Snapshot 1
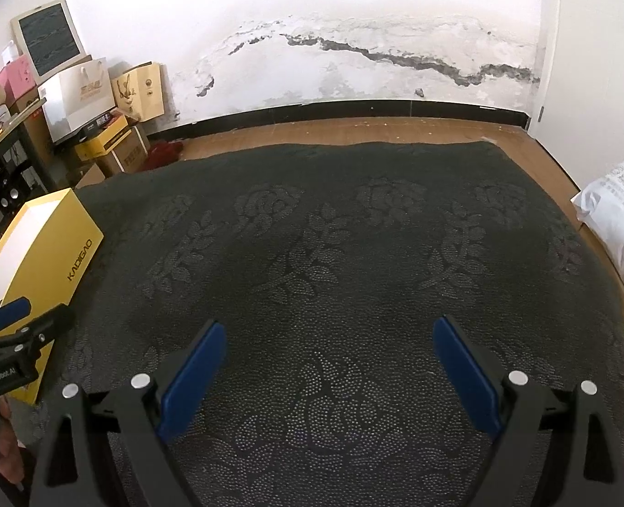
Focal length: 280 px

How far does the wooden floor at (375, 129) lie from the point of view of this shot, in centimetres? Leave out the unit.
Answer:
135.0
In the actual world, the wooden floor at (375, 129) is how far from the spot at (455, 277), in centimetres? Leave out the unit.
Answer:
130.1
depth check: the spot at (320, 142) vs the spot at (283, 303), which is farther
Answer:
spot at (320, 142)
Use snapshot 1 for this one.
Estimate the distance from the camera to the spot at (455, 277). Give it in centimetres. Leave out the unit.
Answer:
25.6
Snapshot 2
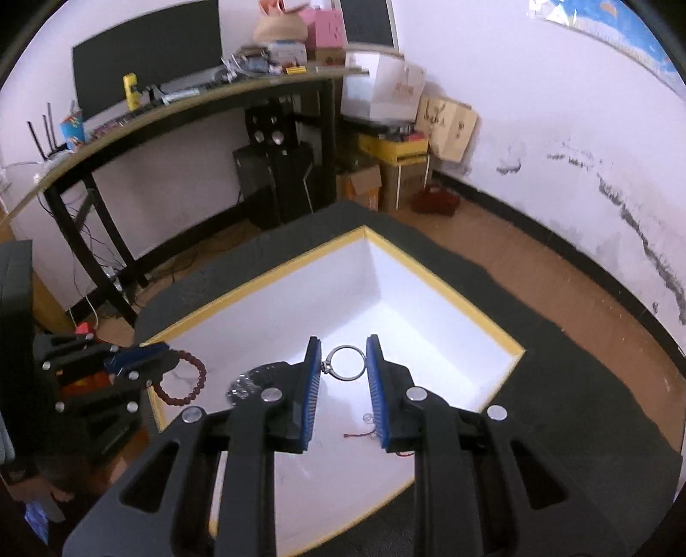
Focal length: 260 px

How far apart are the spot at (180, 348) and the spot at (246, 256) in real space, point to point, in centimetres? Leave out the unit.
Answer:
24.7
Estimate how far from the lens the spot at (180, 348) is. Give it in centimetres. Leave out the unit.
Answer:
25.3
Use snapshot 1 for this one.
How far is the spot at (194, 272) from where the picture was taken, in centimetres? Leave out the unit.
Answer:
30.6
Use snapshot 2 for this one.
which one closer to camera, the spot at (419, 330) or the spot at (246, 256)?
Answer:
spot at (419, 330)
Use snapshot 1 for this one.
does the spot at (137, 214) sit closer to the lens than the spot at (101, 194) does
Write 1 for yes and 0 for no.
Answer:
1
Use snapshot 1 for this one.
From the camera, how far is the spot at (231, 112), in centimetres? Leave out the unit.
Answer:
148.0
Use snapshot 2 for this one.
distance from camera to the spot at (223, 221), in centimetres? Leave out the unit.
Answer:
127.3
